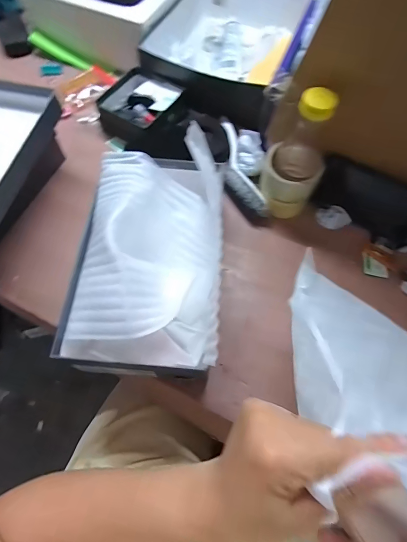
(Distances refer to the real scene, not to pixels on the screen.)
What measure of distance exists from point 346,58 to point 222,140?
0.705 feet

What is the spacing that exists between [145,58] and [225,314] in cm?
48.0

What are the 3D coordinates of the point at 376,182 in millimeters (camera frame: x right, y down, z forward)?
(321, -165, 621)

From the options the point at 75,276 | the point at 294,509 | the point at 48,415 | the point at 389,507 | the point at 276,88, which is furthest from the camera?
the point at 48,415

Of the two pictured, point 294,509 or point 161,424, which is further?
point 161,424

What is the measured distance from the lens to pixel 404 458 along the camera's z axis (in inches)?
7.25

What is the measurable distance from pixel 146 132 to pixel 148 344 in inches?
14.80

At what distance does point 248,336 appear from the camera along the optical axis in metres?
0.47

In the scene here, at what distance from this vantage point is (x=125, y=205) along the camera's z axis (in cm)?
41.2

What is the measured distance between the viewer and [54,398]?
105.4cm

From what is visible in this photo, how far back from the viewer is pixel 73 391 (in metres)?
1.05

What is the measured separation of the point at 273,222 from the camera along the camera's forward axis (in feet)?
1.81

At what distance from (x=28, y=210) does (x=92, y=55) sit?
1.427 ft

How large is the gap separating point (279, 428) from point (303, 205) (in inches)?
16.36

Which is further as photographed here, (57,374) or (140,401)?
(57,374)

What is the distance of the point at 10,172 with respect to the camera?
0.43 meters

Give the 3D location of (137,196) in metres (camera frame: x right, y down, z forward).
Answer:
(-0.085, -0.095, 0.429)

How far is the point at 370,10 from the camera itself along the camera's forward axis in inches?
17.43

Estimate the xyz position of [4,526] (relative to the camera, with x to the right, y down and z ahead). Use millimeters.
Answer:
(-151, 193, 253)

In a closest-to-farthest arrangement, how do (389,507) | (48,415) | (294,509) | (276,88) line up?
1. (294,509)
2. (389,507)
3. (276,88)
4. (48,415)

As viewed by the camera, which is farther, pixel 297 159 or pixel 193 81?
pixel 193 81

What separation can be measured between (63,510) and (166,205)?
1.144ft

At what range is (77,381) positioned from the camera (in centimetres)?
105.4
